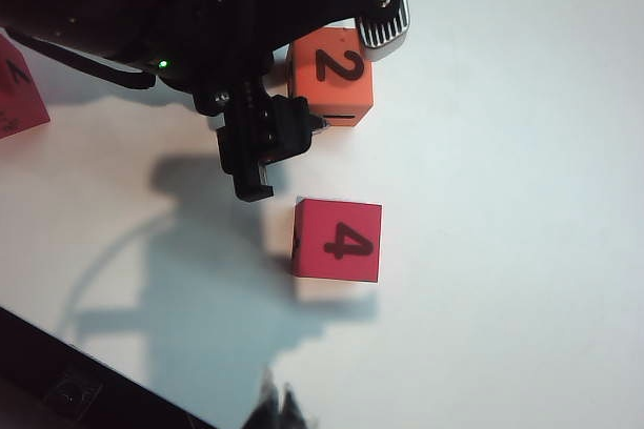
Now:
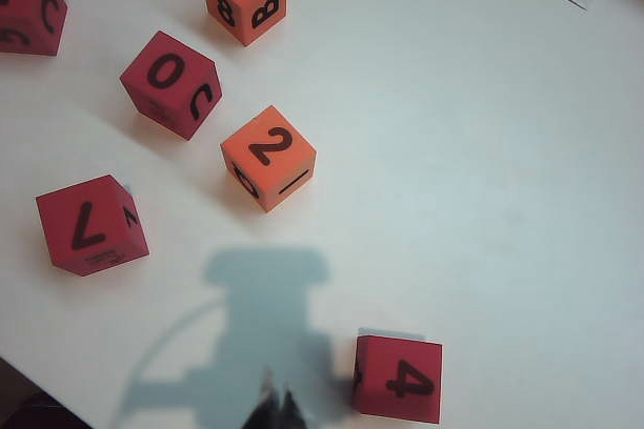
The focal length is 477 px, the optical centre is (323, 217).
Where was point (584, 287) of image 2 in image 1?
[528, 147]
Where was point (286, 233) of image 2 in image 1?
hidden
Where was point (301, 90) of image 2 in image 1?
out of view
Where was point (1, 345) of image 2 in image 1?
out of view
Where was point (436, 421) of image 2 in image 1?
[374, 279]
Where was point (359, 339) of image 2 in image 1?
[297, 206]
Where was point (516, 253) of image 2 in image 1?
[461, 114]
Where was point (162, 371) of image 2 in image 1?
[81, 249]
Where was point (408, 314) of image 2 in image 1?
[349, 181]
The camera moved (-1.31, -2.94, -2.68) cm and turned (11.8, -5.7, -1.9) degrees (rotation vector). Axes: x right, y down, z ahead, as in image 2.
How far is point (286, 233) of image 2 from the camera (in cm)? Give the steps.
Match in image 1: hidden, so can't triangulate
Depth: about 38.6 cm
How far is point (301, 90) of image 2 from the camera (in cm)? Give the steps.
Match in image 1: out of view, so can't triangulate
Depth: about 42.3 cm
